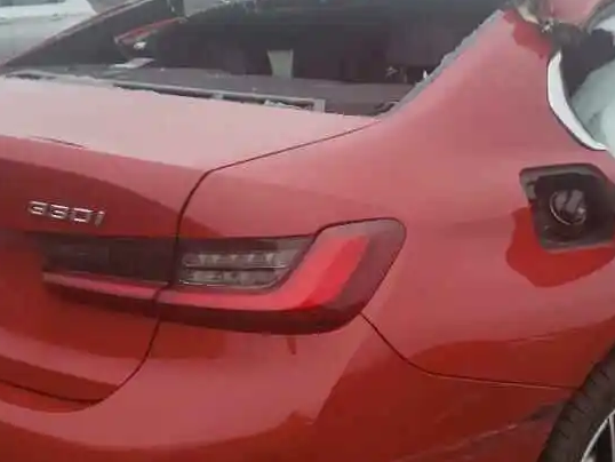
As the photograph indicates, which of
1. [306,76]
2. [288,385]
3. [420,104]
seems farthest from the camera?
[306,76]

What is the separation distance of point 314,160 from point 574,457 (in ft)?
2.67

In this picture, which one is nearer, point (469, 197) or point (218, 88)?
point (469, 197)

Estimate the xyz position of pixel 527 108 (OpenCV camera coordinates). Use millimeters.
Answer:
(458, -255, 2490)

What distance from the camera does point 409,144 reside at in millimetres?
2277

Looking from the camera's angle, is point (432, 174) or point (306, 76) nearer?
point (432, 174)

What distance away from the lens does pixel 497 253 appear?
7.44 ft

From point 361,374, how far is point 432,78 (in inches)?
29.0

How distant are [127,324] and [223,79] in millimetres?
1130

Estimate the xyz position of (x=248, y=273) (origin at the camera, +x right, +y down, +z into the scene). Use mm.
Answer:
(-100, 73, 2056)

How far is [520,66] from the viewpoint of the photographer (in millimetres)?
2539

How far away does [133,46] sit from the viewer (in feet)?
12.5

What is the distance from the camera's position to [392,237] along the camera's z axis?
6.95ft

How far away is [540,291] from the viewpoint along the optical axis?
2305 millimetres

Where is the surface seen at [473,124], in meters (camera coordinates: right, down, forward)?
(0.33, -0.21, 2.39)

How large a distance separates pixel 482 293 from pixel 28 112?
1028 mm

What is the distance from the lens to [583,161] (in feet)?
8.26

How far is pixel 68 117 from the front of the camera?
249 centimetres

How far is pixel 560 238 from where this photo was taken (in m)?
2.42

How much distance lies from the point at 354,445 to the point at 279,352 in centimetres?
20

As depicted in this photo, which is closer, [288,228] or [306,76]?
[288,228]

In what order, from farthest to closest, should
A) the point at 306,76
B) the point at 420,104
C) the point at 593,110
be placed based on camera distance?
the point at 306,76
the point at 593,110
the point at 420,104

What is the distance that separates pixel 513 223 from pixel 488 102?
274 mm
